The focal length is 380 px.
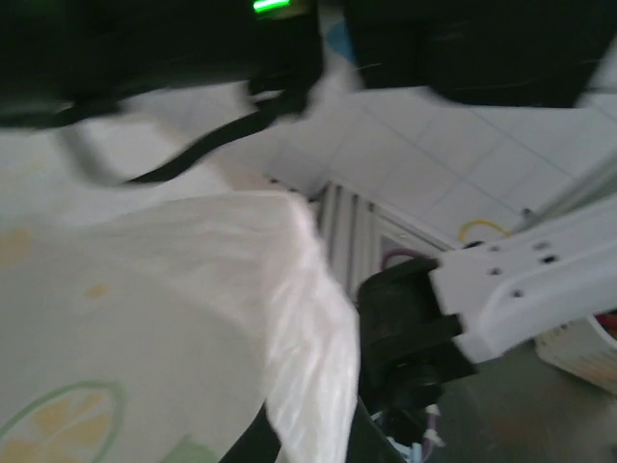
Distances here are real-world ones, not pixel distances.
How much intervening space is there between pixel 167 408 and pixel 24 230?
17.9 centimetres

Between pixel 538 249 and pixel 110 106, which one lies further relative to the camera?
pixel 538 249

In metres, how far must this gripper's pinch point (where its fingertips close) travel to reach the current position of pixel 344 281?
0.355

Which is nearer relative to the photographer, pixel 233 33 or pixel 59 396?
pixel 233 33

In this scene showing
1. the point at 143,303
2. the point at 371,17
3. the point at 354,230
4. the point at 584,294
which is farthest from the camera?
the point at 354,230

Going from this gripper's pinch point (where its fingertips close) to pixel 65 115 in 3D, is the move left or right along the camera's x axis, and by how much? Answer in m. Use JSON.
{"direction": "left", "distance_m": 0.076}

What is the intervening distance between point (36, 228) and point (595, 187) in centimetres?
64.1

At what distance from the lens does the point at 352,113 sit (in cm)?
50.6

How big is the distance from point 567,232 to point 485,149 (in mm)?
323

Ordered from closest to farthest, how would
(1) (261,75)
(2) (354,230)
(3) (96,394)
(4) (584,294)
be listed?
(1) (261,75), (4) (584,294), (3) (96,394), (2) (354,230)

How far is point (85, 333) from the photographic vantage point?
0.877 ft

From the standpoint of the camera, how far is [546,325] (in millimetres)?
227

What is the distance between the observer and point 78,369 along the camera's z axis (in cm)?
25.2

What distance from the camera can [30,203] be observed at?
30.7 centimetres

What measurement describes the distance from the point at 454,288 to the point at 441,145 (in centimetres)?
33.1

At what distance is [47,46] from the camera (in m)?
0.095

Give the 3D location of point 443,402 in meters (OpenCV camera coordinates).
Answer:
(0.147, 0.181, 0.402)

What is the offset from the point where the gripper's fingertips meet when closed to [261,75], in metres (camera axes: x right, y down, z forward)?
(-0.015, -0.081, 0.018)

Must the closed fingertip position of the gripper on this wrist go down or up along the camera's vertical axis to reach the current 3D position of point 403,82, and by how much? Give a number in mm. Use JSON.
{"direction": "up", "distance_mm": 76}

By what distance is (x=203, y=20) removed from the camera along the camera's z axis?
3.82 inches

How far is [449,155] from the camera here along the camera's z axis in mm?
523

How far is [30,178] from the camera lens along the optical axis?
317 mm

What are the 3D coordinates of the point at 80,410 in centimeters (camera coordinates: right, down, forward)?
(-14.5, 11.3, 23.8)

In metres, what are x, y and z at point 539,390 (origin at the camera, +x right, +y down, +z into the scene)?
(0.303, 0.205, 0.488)

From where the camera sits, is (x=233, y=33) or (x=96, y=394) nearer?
(x=233, y=33)
